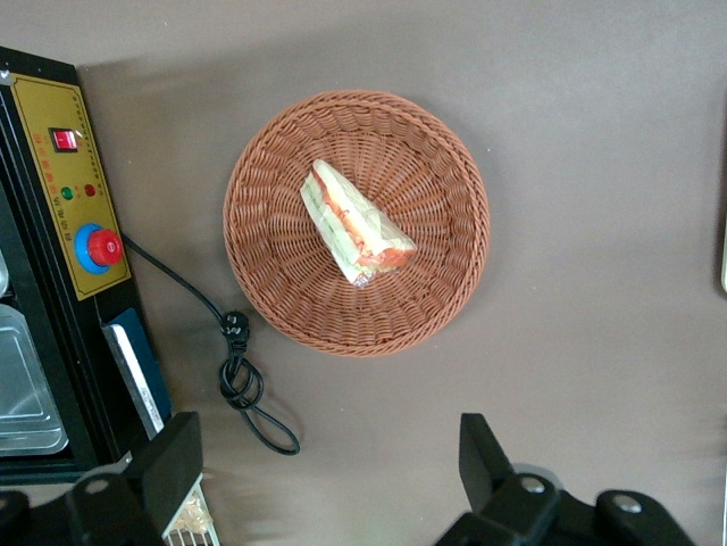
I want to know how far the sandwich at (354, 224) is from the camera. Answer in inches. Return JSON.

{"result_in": 16.8}

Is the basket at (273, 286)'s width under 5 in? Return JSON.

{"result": false}

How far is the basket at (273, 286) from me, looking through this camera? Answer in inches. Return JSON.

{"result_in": 21.1}

